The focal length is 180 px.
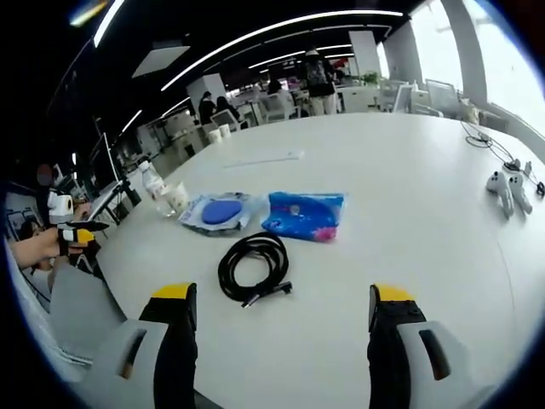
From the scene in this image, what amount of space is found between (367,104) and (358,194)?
3031 millimetres

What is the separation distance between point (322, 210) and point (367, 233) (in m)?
0.081

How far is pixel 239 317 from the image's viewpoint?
195 mm

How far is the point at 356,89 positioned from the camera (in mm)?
2340

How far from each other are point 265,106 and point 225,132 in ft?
7.129

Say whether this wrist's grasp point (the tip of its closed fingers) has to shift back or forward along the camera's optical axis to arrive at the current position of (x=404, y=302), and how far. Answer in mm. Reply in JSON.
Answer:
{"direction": "back", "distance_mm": 62}

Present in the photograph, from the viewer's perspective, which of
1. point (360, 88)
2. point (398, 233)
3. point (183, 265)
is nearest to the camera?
point (398, 233)

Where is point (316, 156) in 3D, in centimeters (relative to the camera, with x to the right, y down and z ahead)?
(10.1, -14.8, 50.1)

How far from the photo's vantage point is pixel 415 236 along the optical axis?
21.3cm

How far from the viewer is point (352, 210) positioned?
0.966ft

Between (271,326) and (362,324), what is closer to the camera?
(362,324)

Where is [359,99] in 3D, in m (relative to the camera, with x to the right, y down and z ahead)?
(1.316, -1.818, 2.419)

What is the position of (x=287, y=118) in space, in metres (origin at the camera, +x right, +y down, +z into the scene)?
(0.099, -1.472, 2.706)

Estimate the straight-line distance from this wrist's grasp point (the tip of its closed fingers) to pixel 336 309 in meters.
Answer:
0.094

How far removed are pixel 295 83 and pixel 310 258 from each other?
11.625ft

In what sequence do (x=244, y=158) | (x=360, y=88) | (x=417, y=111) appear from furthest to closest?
(x=360, y=88) → (x=417, y=111) → (x=244, y=158)

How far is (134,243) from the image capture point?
40.6 cm

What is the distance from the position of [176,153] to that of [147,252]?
5087mm

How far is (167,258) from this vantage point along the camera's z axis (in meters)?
0.317

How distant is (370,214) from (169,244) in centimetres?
42.2

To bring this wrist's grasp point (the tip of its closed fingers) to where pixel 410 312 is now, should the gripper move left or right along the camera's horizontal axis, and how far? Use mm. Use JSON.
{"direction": "right", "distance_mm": 48}

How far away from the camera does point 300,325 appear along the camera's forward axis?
17.2cm

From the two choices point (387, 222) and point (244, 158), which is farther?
point (244, 158)

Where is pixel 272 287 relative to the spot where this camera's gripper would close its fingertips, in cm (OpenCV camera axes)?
(-2.2, 4.3, 7.9)

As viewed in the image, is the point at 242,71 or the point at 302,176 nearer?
the point at 302,176

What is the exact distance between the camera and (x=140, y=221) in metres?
0.516

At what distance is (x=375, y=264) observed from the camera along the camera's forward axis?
20.5 centimetres
